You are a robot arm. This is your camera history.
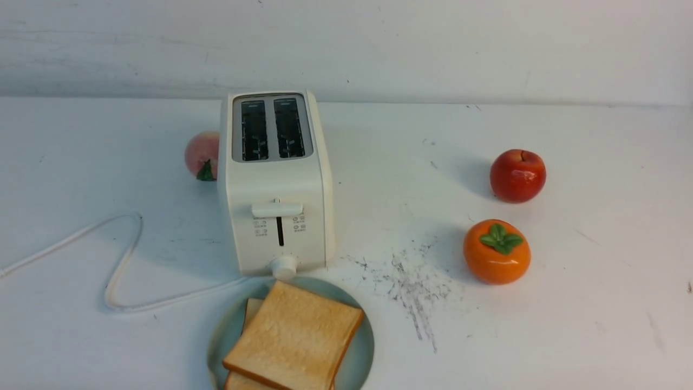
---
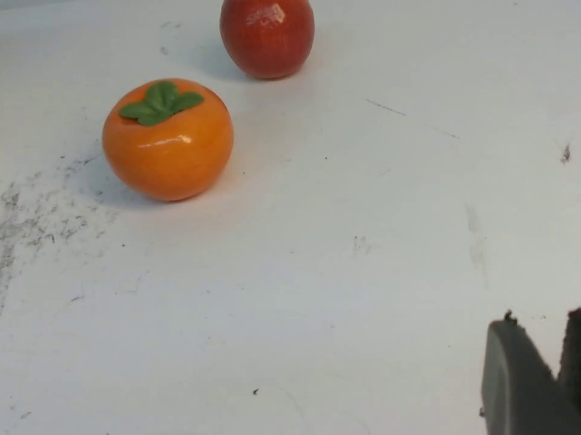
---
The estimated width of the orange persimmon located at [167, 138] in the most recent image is 8 centimeters.
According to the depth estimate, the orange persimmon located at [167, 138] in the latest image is 33 centimeters from the camera.
